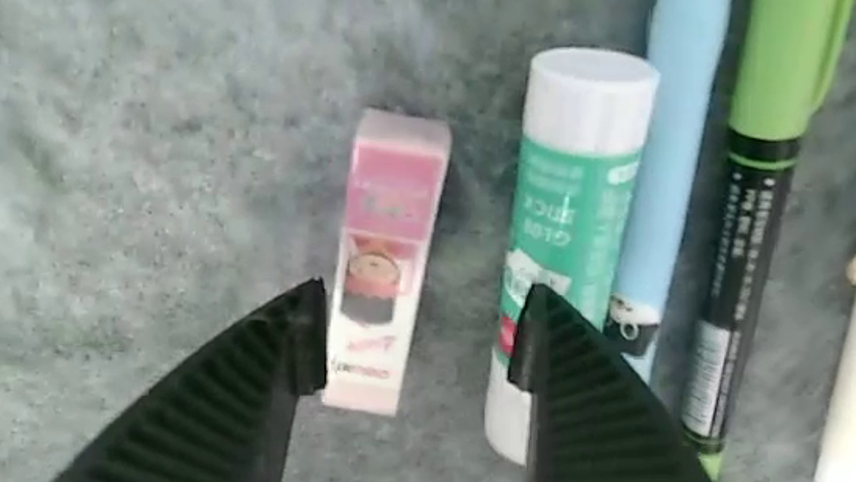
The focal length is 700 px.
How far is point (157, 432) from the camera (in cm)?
9.2
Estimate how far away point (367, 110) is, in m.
0.131
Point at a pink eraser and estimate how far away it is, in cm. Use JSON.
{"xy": [383, 258], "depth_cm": 12.8}
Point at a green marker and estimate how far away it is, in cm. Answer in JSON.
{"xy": [767, 85], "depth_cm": 11.6}
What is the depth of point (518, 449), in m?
0.144
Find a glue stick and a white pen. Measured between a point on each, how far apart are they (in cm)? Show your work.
Glue stick: pixel (563, 226), depth ≈ 12.1 cm
White pen: pixel (853, 415), depth ≈ 15.1 cm
Offset across the image ≈ 8.1 cm
Depth offset = 15.1 - 12.1 = 3.0 cm
Total distance = √(offset across the image² + depth offset²) = √(8.1² + 3.0²) = 8.6 cm
